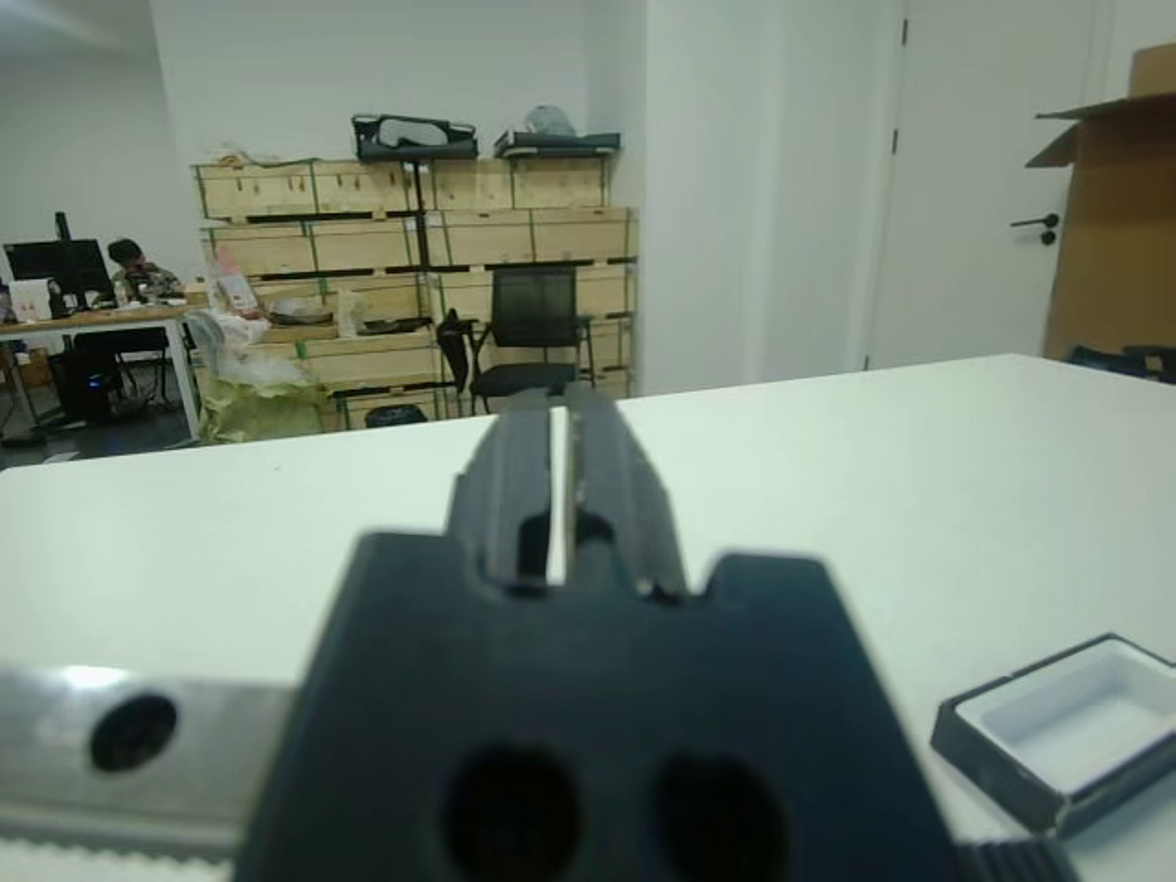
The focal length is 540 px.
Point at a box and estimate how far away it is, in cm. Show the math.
Location: (1075, 726)
Edges: (1036, 664), (1099, 815)
Span in pixels = sqrt((1099 - 1036)^2 + (815 - 664)^2) = 164 px
Real span ≈ 5.8 cm
Distance = focal length * real span / span in pixels = 540 * 5.8 / 164 = 19.1 cm
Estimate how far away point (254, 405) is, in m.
2.270
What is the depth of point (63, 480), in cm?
53.6
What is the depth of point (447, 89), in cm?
309.6
